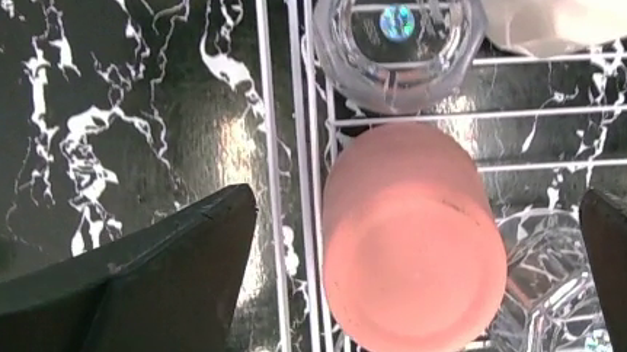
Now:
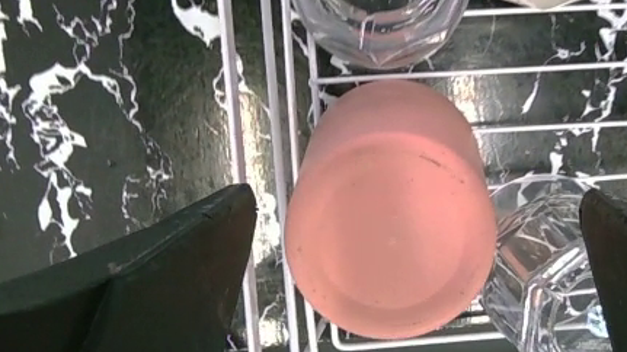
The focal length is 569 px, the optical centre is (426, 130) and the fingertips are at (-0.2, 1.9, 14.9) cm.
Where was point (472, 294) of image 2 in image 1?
[483, 320]
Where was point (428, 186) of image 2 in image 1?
[447, 227]
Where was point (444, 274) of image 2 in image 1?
[460, 303]
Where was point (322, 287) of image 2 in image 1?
[356, 316]
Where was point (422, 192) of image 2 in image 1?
[442, 233]
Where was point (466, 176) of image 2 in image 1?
[480, 219]
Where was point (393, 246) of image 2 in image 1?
[417, 280]
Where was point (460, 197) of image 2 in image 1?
[475, 236]
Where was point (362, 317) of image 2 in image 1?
[391, 342]
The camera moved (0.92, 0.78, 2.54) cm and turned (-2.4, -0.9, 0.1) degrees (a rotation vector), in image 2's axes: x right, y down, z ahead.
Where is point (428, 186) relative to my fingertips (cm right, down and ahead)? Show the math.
In image 1: (447, 227)
Lens distortion: small
Corrected for the turn = (447, 227) rotated by (2.4, 0.9, -0.1) degrees = (456, 203)
Parallax in x = 456 − 428 = 28 px
Pixels from centre = 456 − 426 = 30 px
Depth = (focal length × move right − pixels from centre × move ahead) / parallax = (569 × 0.92 − 30 × 2.54) / 28 = (523.48 − 76.2) / 28 = 447.28 / 28 = 16.0 cm
Right of the camera = (x − centre x) × depth / focal length = (428 − 426) × 16.0 / 569 = 0.1 cm
Down from the camera = (y − centre y) × depth / focal length = (186 − 130) × 16.0 / 569 = 1.6 cm
From the fingertips = (right, down, depth) − fingertips = (0.1, 1.6, 16.0) − (-0.2, 1.9, 14.9) = (0.3, -0.3, 1.1) cm
Would closing now pinch that exact spot? maybe
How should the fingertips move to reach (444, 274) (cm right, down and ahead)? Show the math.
In image 1: (460, 303)
Lens distortion: small
Corrected for the turn = (460, 303) rotated by (2.4, 0.9, -0.1) degrees = (469, 277)
Parallax in x = 469 − 444 = 25 px
Pixels from centre = 469 − 426 = 43 px
Depth = (focal length × move right − pixels from centre × move ahead) / parallax = (569 × 0.92 − 43 × 2.54) / 25 = (523.48 − 109.22) / 25 = 414.26 / 25 = 16.6 cm
Right of the camera = (x − centre x) × depth / focal length = (444 − 426) × 16.6 / 569 = 0.5 cm
Down from the camera = (y − centre y) × depth / focal length = (274 − 130) × 16.6 / 569 = 4.2 cm
From the fingertips = (right, down, depth) − fingertips = (0.5, 4.2, 16.6) − (-0.2, 1.9, 14.9) = (0.7, 2.3, 1.7) cm
Would closing now pinch that exact spot? no
